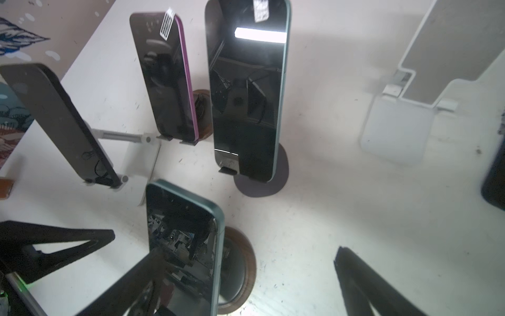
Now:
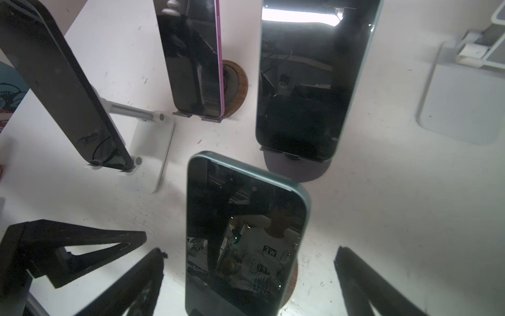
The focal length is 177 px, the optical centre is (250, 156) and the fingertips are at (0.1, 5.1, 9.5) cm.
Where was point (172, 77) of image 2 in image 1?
[155, 107]
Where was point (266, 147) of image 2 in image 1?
[223, 169]
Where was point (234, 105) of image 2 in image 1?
[210, 129]
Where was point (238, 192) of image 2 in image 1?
[179, 210]
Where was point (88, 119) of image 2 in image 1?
[82, 146]
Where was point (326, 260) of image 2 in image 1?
[280, 265]
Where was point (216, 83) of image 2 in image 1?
[189, 114]
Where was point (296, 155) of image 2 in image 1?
[247, 176]
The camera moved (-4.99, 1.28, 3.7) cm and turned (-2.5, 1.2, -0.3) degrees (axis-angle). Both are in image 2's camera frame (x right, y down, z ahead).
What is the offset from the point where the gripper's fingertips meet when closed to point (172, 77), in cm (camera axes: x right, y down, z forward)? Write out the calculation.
Same point in image 1: (155, 107)
Lens distortion: small
Without the rotation = (155, 107) rotated by (2.5, -1.2, 0.3) degrees = (149, 97)
Parallax in x = 149 − 172 = -23 px
Pixels from centre = 149 − 250 = -101 px
Depth = (focal length × move right − pixels from centre × move ahead) / parallax = (177 × (-4.99) − (-101) × 3.7) / (-23) = (-883.23 − (-373.7)) / (-23) = -509.53 / (-23) = 22.2 cm
Right of the camera ≈ -9.8 cm
Down from the camera ≈ -9.1 cm
From the fingertips = (right, down, depth) − fingertips = (-9.8, -9.1, 22.2) − (0.1, 5.1, 9.5) = (-9.9, -14.2, 12.7) cm
Is that point where the fingertips would close? no
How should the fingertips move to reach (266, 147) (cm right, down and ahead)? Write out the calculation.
Same point in image 1: (223, 169)
Lens distortion: small
Without the rotation = (223, 169) rotated by (2.5, -1.2, 0.3) degrees = (219, 161)
Parallax in x = 219 − 266 = -47 px
Pixels from centre = 219 − 250 = -31 px
Depth = (focal length × move right − pixels from centre × move ahead) / parallax = (177 × (-4.99) − (-31) × 3.7) / (-47) = (-883.23 − (-114.7)) / (-47) = -768.53 / (-47) = 16.4 cm
Right of the camera = (x − centre x) × depth / focal length = (266 − 250) × 16.4 / 177 = 1.5 cm
Down from the camera = (y − centre y) × depth / focal length = (147 − 156) × 16.4 / 177 = -0.8 cm
From the fingertips = (right, down, depth) − fingertips = (1.5, -0.8, 16.4) − (0.1, 5.1, 9.5) = (1.4, -5.9, 6.9) cm
Is that point where the fingertips would close? no
